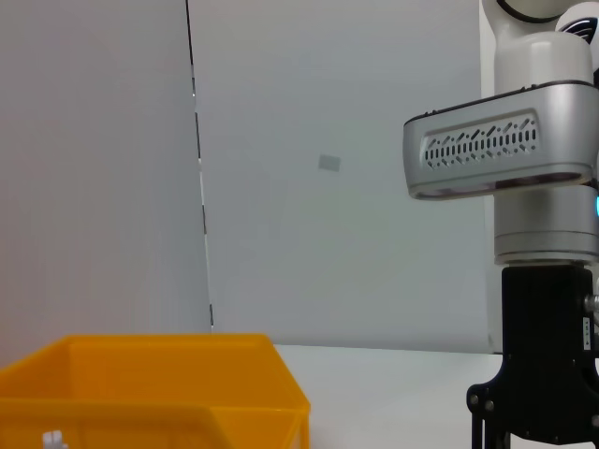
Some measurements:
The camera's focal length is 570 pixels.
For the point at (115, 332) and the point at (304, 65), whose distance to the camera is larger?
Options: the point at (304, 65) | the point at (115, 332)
the point at (304, 65)
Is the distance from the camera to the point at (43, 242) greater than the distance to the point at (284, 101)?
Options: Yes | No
No
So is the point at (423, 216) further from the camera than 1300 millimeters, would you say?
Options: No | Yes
No
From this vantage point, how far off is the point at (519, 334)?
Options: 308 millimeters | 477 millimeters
308 millimeters
